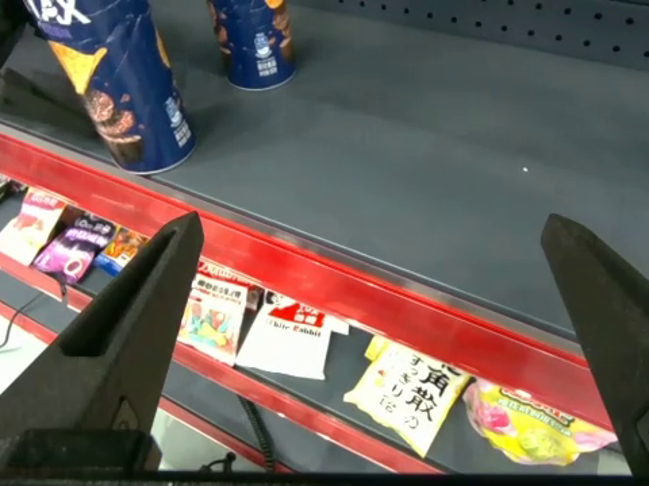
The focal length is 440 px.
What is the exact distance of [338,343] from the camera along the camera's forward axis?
2.279ft

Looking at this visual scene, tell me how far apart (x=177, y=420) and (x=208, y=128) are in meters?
0.92

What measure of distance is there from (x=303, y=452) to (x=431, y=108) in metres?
0.84

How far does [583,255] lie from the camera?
0.10m

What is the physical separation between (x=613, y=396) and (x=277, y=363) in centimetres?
61.7

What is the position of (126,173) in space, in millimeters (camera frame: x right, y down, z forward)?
(-151, -53, 344)

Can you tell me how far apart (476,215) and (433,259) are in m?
0.05

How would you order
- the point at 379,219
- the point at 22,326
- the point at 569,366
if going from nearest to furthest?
the point at 569,366, the point at 379,219, the point at 22,326

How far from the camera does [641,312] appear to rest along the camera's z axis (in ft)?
0.28

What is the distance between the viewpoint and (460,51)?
1.419 ft

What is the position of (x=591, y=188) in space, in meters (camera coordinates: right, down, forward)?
(0.189, -0.039, 0.310)

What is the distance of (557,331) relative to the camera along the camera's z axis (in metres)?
0.25

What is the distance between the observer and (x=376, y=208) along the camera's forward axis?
31.0cm

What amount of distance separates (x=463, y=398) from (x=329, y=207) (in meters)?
0.45

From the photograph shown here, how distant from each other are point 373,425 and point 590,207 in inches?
17.39

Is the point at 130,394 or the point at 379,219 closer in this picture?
the point at 130,394

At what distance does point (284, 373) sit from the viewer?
2.205 feet

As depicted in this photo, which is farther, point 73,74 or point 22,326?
point 22,326

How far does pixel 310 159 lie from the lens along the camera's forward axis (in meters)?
0.35

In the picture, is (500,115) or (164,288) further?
(500,115)

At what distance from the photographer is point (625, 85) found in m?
0.39

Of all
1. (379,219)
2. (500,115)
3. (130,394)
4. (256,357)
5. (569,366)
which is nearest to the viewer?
(130,394)

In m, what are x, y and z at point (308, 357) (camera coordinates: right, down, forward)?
(-0.023, 0.171, 0.669)
